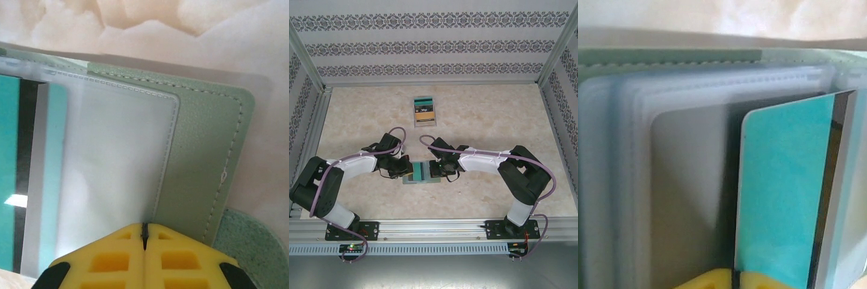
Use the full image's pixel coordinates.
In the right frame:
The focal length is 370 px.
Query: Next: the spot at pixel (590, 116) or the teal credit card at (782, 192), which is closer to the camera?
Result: The spot at pixel (590, 116)
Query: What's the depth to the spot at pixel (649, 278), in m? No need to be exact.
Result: ~0.09 meters
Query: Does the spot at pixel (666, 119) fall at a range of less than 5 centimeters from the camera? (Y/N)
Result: N
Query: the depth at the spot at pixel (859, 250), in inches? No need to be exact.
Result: ~6 inches
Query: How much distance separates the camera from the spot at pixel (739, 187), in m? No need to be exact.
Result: ~0.09 meters
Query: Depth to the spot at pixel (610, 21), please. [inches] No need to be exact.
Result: ~3 inches
